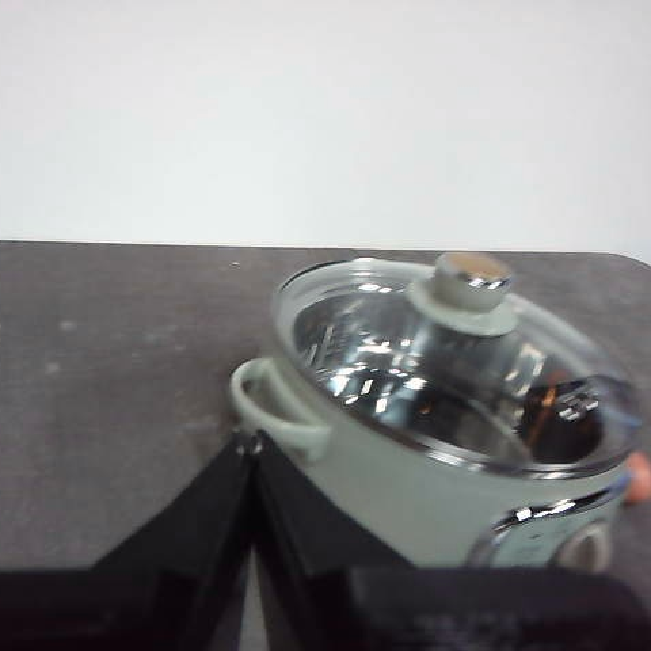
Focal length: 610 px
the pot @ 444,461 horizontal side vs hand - right
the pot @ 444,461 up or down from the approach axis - down
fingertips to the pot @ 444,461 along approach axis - 0.148 m
